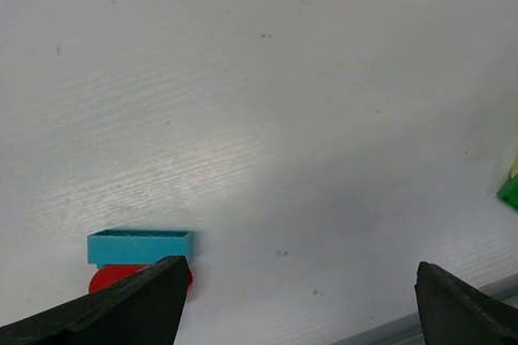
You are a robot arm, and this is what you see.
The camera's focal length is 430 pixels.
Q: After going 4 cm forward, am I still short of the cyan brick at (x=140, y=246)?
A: yes
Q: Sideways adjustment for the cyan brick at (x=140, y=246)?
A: left 11.1 cm
